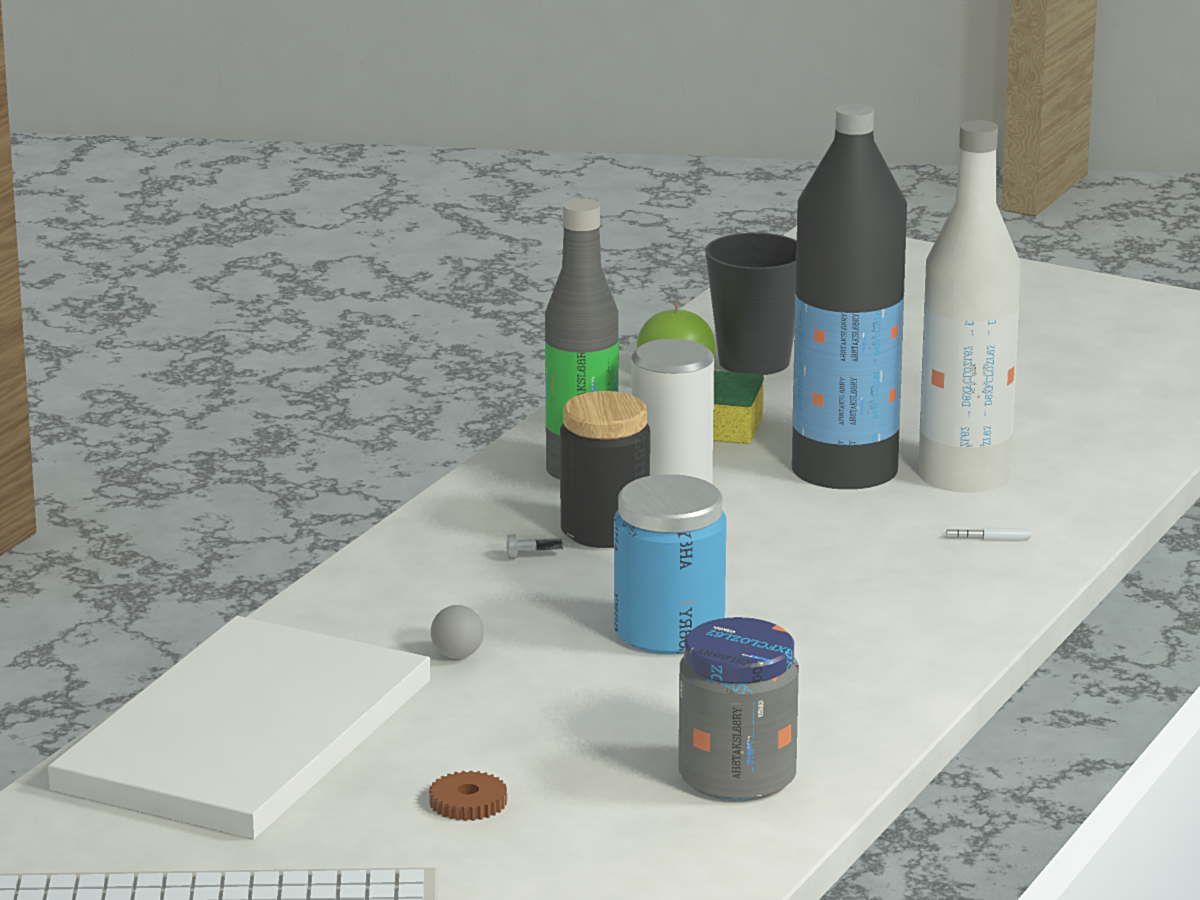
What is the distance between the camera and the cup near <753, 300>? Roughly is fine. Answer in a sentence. I'd say 11 ft.
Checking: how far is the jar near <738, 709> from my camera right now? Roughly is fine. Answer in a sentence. The camera is 8 ft from the jar near <738, 709>.
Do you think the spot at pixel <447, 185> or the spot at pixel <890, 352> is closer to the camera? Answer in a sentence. The nearer one is the spot at pixel <890, 352>.
